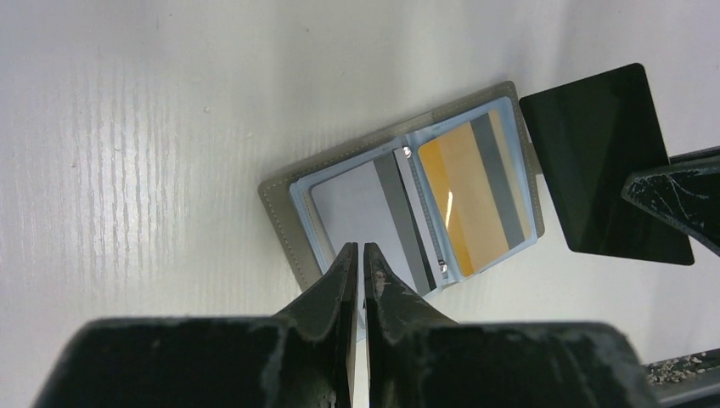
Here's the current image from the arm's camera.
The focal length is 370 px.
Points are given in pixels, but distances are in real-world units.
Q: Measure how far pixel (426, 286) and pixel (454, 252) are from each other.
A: Around 0.026 m, point to point.
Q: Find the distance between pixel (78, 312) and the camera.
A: Approximately 0.160 m.
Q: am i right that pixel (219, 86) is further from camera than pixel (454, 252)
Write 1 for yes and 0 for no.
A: 0
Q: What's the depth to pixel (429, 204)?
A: That's 0.204 m.
